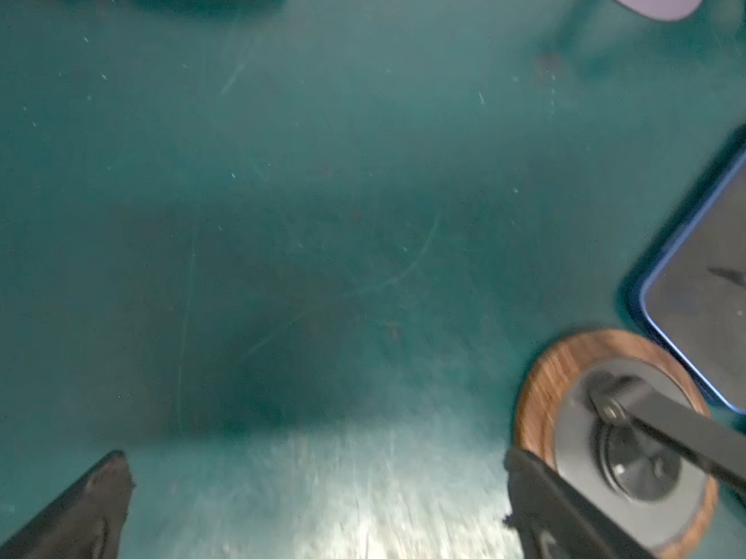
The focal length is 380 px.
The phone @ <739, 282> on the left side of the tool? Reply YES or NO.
NO

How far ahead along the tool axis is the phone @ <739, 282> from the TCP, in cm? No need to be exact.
10

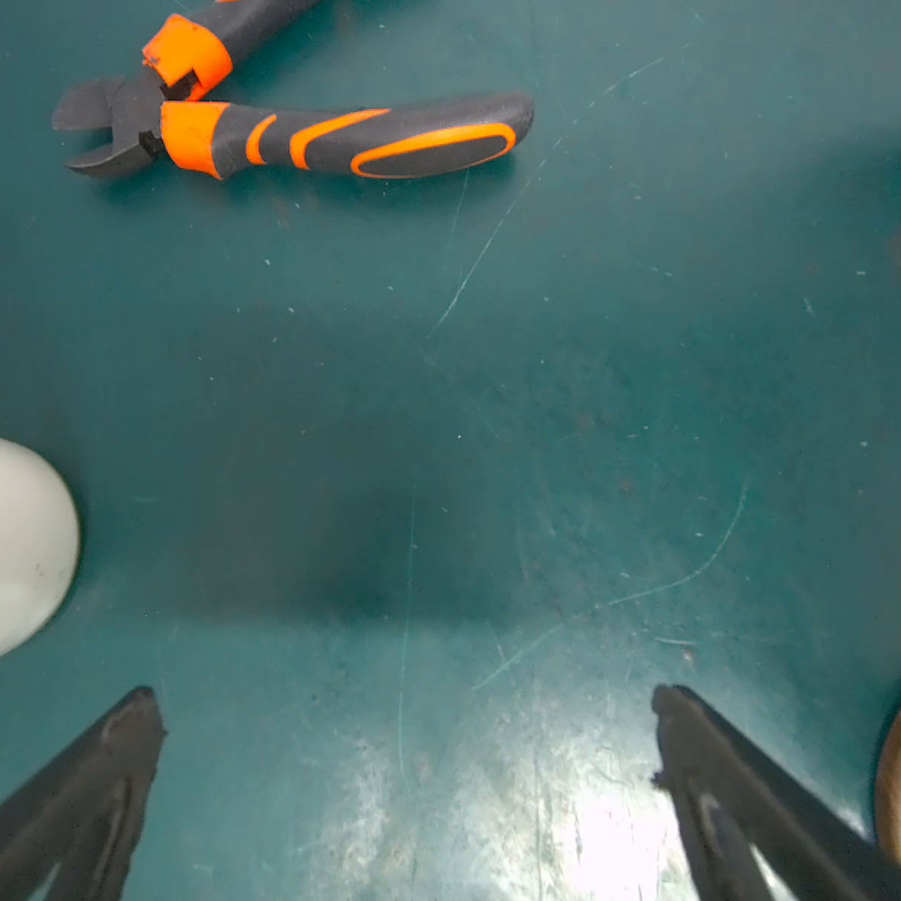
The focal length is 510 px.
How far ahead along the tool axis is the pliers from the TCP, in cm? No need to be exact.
12

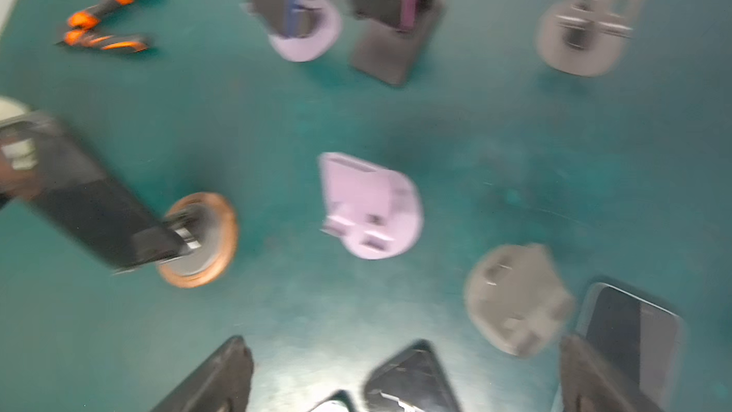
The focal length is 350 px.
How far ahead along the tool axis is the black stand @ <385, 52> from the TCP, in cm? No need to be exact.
35

